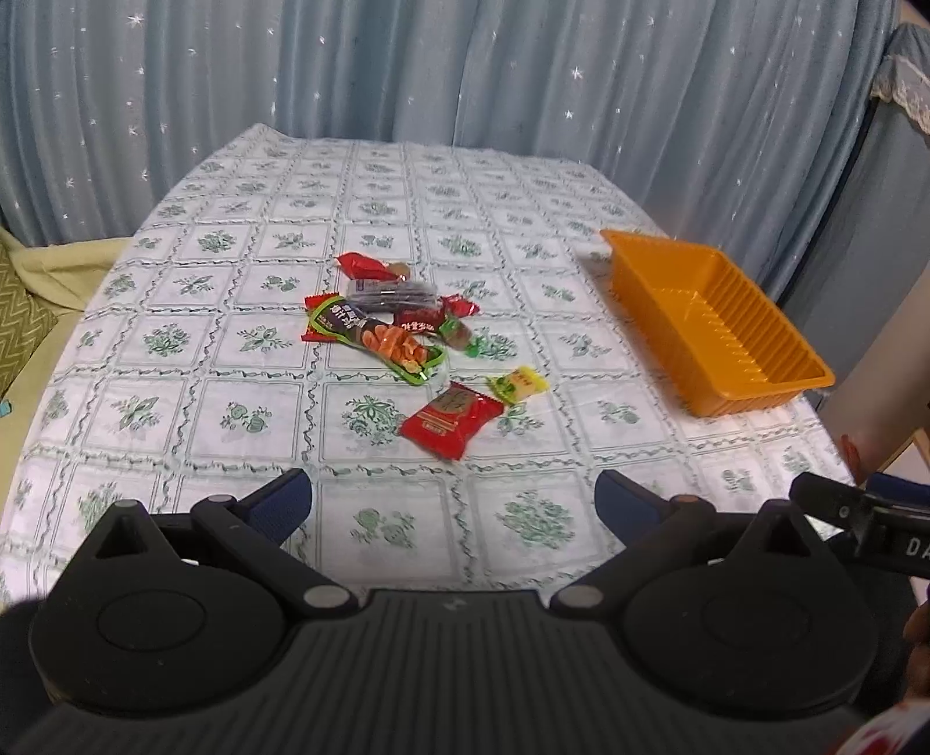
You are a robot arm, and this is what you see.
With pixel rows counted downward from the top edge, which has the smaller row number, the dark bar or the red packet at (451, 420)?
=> the dark bar
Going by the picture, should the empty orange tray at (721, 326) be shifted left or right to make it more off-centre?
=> right
